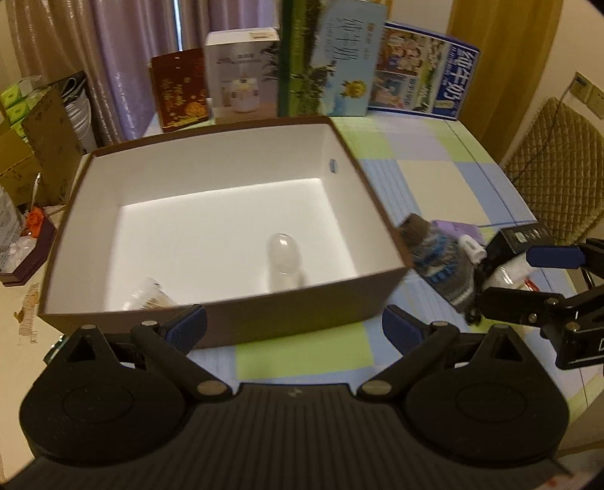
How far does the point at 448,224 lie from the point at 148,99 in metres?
1.572

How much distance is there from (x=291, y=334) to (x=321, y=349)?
3.7 centimetres

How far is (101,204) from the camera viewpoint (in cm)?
32.9

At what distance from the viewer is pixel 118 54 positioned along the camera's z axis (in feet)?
3.249

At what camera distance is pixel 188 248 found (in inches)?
14.14

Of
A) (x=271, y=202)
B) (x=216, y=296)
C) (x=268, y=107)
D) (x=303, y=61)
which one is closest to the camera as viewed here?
(x=216, y=296)

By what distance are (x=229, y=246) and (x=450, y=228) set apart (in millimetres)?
321

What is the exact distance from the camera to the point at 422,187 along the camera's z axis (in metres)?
0.459

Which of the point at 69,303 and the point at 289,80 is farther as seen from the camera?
the point at 289,80

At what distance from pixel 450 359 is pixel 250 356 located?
242 mm

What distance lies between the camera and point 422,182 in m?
0.468

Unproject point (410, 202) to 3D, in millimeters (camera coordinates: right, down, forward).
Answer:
(191, -60, 435)

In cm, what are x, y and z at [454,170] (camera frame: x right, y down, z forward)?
(32.6, -14.0, 49.8)

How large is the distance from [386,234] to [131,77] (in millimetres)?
1553

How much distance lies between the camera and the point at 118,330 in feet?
0.645

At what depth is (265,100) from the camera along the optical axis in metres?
0.523

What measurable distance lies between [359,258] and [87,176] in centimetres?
36.9

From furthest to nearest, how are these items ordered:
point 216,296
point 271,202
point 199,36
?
1. point 199,36
2. point 271,202
3. point 216,296

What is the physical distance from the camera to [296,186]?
0.437 m

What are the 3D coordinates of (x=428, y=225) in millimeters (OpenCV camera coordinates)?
(171, -17, 333)

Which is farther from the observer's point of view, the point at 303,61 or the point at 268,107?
the point at 268,107

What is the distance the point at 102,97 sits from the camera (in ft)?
3.561
